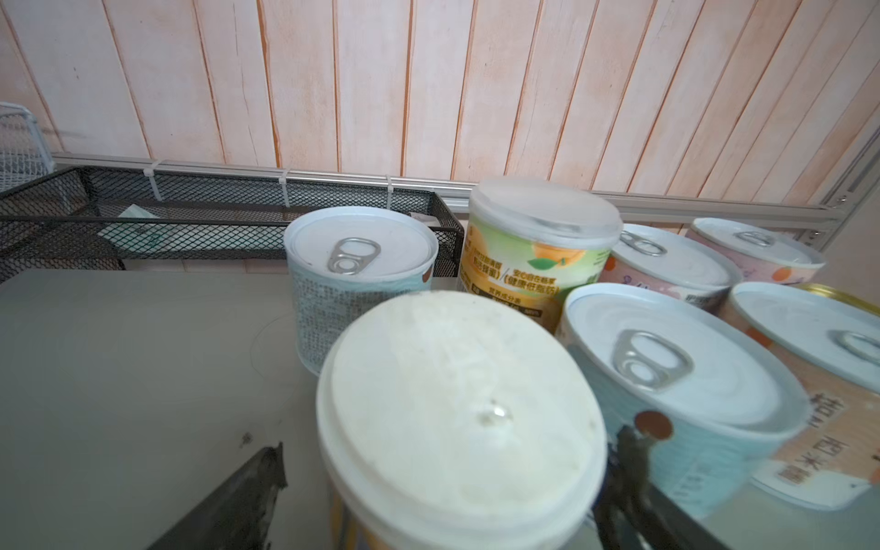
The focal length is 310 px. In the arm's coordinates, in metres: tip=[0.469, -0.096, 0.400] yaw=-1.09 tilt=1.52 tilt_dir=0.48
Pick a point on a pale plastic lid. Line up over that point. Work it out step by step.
Pale plastic lid: pixel (462, 428)
Where the gripper would land: (428, 461)
Error right in the picture ≈ 0.003 m
Error up in the picture ≈ -0.015 m, after correcting for the viewing angle (in raw pixels, the point is above the landing spot)
Picture right, in the arm's axes = (cos(yaw), sin(yaw)) = (cos(-1.09), sin(-1.09)) = (0.462, -0.887)
Picture up, in the arm's axes = (-sin(yaw), cos(yaw)) = (0.887, 0.462)
Move = error right × picture right + error up × picture up = 0.003 × (0.462, -0.887) + (-0.015) × (0.887, 0.462) = (-0.012, -0.010) m
Goal = tip + move = (0.469, -0.096) + (-0.012, -0.010) = (0.457, -0.106) m
Length of the move = √((-0.012)² + (-0.010)²) = 0.016 m
Lined up before moving (within 0.02 m)? 0.016 < 0.02, so yes
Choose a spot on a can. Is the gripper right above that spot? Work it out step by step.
Can: pixel (661, 358)
Where the gripper would land: (428, 461)
Error right in the picture ≈ 0.079 m
Error up in the picture ≈ 0.024 m
Picture right, in the arm's axes = (cos(yaw), sin(yaw)) = (cos(-1.09), sin(-1.09)) = (0.462, -0.887)
Picture up, in the arm's axes = (-sin(yaw), cos(yaw)) = (0.887, 0.462)
Move = error right × picture right + error up × picture up = 0.079 × (0.462, -0.887) + 0.024 × (0.887, 0.462) = (0.058, -0.059) m
Goal = tip + move = (0.469, -0.096) + (0.058, -0.059) = (0.527, -0.155) m
Length of the move = √(0.058² + (-0.059)²) = 0.083 m
Lined up (within 0.02 m)? 0.083 ≥ 0.02, so no
